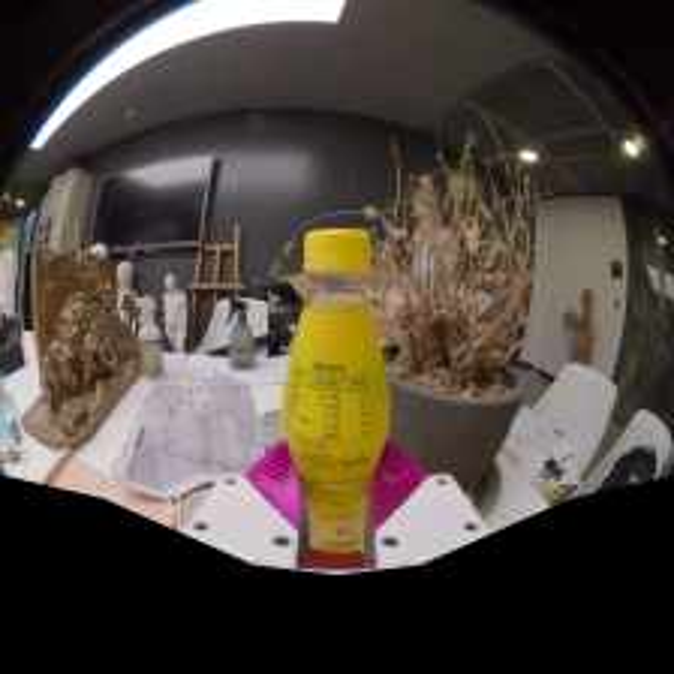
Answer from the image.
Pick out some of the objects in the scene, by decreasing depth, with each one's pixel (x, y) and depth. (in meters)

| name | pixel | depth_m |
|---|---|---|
| wooden easel | [197, 287] | 2.048 |
| white mannequin figure | [173, 302] | 1.856 |
| black television | [154, 206] | 1.742 |
| white chair | [218, 335] | 1.592 |
| spray bottle | [242, 353] | 0.741 |
| spray bottle | [148, 335] | 0.550 |
| clear plastic tray | [185, 437] | 0.396 |
| gray plant pot | [461, 437] | 0.244 |

